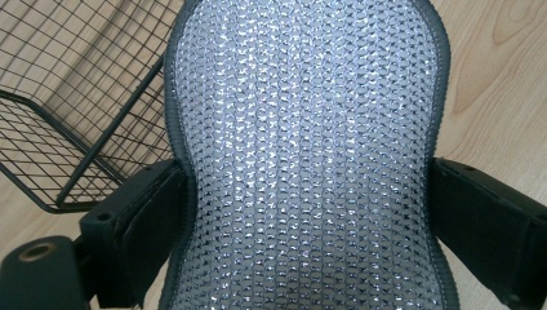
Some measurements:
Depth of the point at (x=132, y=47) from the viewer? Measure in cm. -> 26.0
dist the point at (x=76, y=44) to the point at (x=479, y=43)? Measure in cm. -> 34.5
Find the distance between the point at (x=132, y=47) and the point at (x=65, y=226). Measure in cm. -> 17.1
